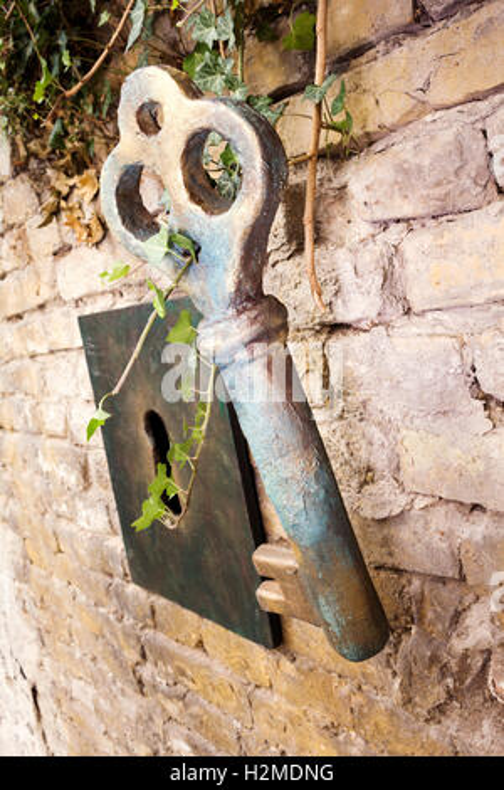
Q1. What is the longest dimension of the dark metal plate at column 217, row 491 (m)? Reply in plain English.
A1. It measures roughly 0.54 m.

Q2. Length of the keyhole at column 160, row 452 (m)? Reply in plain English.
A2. My estimate is 0.17 m.

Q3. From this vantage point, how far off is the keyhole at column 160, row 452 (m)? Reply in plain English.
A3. Around 1.28 m.

